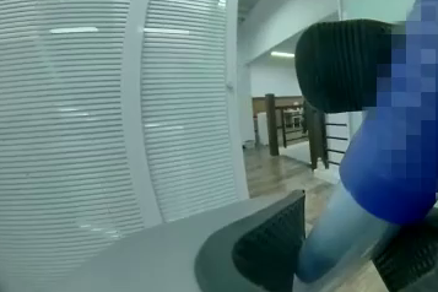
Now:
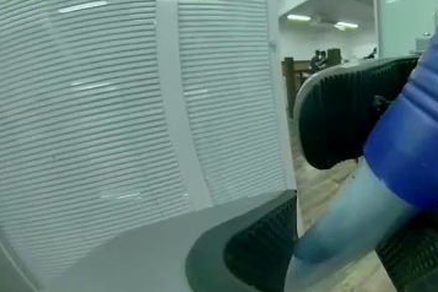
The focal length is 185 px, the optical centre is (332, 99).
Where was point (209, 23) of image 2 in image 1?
[170, 60]
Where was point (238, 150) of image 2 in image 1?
[194, 182]
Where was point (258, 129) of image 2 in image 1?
[214, 163]
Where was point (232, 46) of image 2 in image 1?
[191, 81]
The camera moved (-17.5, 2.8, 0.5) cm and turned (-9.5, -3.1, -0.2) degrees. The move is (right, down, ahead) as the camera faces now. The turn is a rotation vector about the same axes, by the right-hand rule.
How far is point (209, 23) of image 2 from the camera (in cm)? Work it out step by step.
Same point in image 1: (170, 60)
Lens distortion: too large to triangulate
Depth by eye: about 66.7 cm
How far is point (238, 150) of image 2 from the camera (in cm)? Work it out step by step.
Same point in image 1: (194, 182)
Lens distortion: too large to triangulate
Depth by eye: about 80.9 cm
